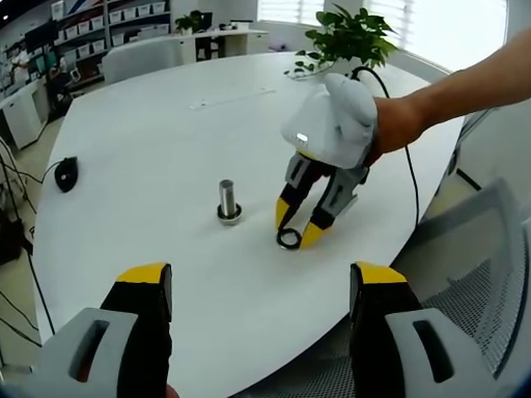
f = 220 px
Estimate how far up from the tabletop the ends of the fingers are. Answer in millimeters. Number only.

138

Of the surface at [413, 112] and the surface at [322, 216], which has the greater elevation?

surface at [413, 112]

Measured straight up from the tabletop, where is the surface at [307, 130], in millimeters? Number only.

169

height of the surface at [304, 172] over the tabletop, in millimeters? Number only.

89

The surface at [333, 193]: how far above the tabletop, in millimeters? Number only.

92

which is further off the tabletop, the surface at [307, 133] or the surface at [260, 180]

surface at [307, 133]

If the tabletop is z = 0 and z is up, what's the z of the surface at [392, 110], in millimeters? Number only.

186

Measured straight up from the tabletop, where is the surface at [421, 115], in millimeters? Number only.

190

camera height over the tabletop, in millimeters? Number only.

258

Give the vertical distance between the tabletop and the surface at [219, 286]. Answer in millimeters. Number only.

0

